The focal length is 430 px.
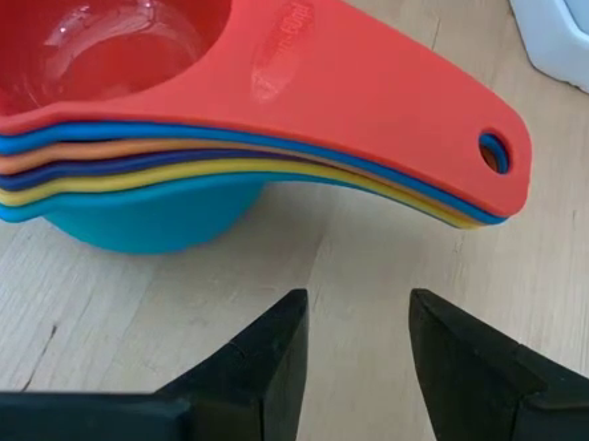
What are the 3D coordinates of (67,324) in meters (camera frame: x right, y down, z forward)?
(-0.069, 0.032, 0.134)

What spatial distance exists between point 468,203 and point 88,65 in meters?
0.095

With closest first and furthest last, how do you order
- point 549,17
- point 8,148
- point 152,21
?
1. point 8,148
2. point 152,21
3. point 549,17

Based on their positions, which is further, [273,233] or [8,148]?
[273,233]

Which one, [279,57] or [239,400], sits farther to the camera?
[279,57]

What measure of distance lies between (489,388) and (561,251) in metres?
0.114

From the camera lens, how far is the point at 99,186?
88mm

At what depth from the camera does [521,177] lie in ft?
0.323

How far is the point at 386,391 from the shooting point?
131mm

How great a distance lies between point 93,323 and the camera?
0.134 meters

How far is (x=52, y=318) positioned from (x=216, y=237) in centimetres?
5.5

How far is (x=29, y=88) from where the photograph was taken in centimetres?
9.7

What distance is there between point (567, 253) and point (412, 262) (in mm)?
60

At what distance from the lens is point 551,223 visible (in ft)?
0.516

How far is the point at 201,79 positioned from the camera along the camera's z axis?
8.4 centimetres

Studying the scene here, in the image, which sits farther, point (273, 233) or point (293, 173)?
point (273, 233)

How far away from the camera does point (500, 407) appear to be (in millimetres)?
60

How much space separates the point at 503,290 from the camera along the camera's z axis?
145 millimetres

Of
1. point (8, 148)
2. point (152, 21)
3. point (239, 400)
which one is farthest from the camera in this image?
point (152, 21)

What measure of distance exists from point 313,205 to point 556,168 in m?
0.101

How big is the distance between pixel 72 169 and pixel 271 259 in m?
0.074

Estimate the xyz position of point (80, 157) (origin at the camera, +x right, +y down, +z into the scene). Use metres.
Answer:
(-0.040, -0.012, 0.084)

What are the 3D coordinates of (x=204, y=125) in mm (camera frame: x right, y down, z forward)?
(-17, -18, 82)
